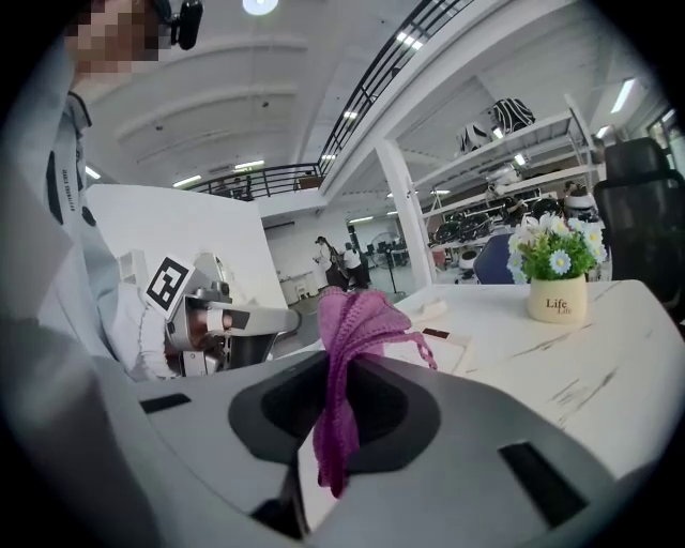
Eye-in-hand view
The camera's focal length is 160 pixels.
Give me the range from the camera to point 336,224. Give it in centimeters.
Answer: 496.1 centimeters
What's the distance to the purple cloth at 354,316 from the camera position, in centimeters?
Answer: 10.1 centimeters
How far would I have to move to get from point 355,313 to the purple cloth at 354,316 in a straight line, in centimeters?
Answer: 0.2 centimeters
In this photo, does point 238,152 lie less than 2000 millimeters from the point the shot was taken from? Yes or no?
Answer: no
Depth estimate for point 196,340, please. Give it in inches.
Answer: 5.5 inches
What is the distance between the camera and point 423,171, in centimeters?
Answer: 324.5 centimeters
